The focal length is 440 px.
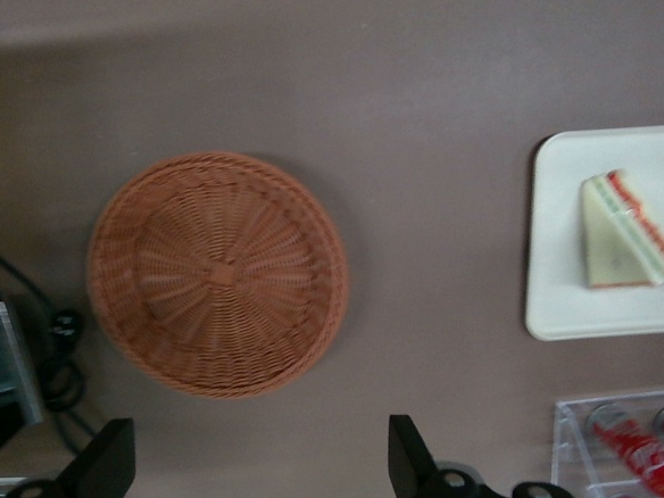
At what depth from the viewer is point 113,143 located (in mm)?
508

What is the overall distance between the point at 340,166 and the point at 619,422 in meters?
0.528

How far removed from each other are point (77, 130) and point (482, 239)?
0.501m

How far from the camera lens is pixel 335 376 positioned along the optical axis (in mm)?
590

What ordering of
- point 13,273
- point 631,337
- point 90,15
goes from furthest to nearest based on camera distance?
point 631,337, point 13,273, point 90,15

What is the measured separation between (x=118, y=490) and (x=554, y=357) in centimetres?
60.1

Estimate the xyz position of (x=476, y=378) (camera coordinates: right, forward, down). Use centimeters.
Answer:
(19.7, 60.1, 17.6)

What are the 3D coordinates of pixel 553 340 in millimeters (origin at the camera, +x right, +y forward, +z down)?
(296, 592, 123)

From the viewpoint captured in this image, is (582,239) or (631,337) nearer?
(582,239)

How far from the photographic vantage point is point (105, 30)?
48.0 cm

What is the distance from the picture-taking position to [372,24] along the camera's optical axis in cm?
49.1

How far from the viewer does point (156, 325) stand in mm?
543

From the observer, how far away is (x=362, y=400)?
1.972 feet

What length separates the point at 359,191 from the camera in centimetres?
53.4

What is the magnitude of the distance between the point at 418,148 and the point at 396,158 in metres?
0.029

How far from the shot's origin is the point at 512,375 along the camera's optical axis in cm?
60.3

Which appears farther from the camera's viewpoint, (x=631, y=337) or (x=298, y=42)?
(x=631, y=337)

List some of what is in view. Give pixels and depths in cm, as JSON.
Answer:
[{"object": "sandwich", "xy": [625, 231], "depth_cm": 52.2}, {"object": "tray", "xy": [559, 259], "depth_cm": 56.3}, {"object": "basket", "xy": [216, 273], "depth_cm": 53.4}, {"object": "bottle rack", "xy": [622, 446], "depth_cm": 59.3}]
